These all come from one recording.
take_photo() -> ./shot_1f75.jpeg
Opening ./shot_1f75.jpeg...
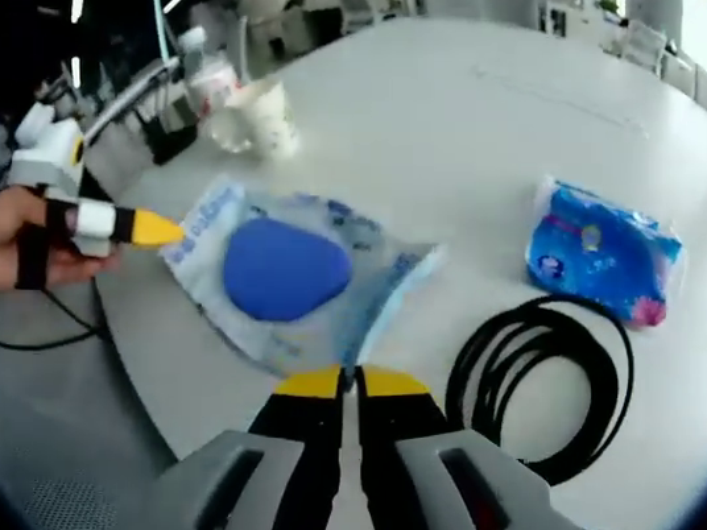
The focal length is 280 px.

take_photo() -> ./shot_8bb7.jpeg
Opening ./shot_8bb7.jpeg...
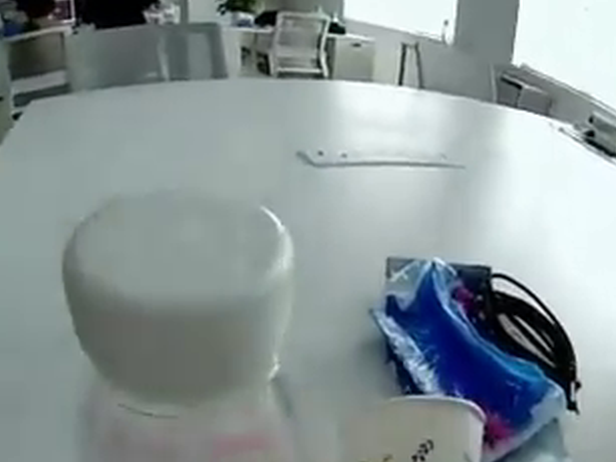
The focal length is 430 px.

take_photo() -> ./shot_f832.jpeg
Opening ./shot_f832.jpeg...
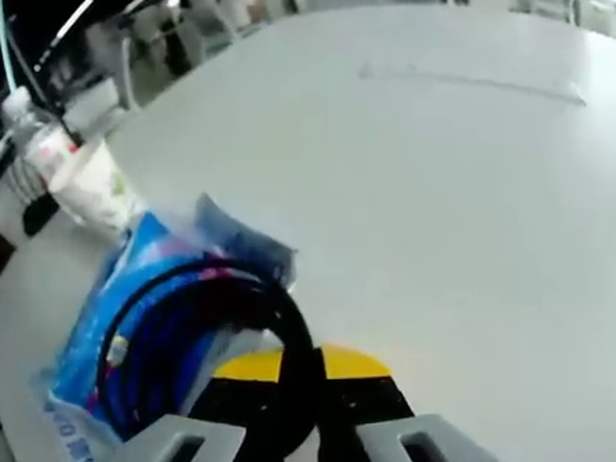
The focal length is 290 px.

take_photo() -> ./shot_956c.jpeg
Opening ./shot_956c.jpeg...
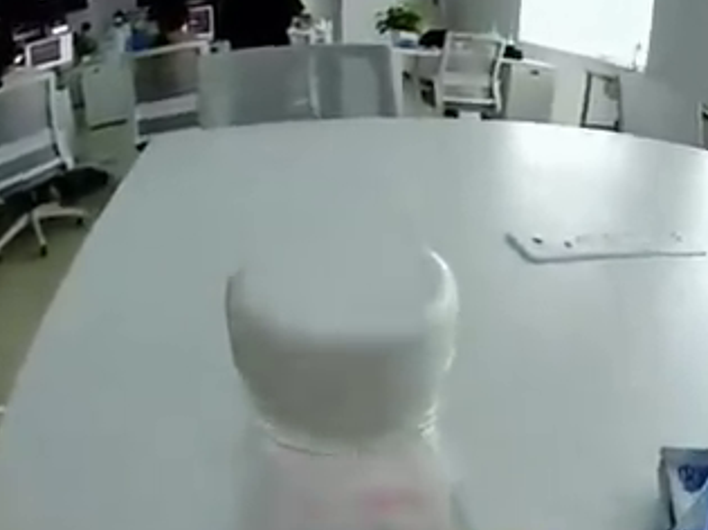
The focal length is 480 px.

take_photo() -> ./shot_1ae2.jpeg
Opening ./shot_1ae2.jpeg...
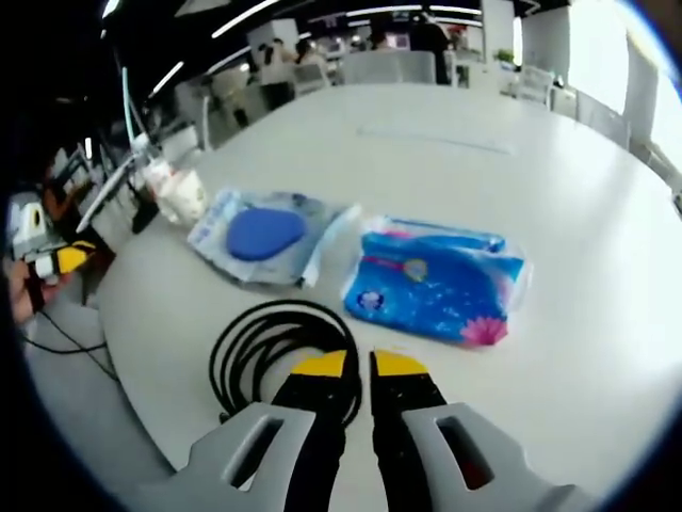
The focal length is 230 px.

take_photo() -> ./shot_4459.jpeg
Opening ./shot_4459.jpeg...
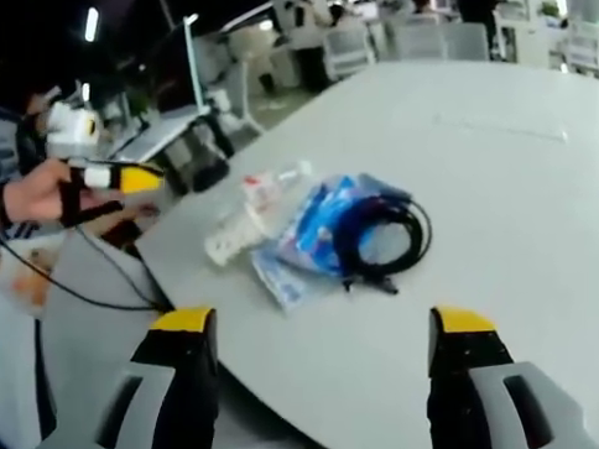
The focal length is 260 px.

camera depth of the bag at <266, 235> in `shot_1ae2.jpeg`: 23 centimetres
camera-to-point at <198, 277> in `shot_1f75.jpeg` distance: 21 centimetres
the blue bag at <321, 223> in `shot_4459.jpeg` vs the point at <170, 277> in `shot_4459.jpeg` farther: the point at <170, 277> in `shot_4459.jpeg`
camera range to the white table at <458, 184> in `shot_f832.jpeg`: 18 centimetres
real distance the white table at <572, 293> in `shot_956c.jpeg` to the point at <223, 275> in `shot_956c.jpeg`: 30 centimetres
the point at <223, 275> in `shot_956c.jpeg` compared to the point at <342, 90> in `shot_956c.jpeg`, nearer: the point at <223, 275> in `shot_956c.jpeg`
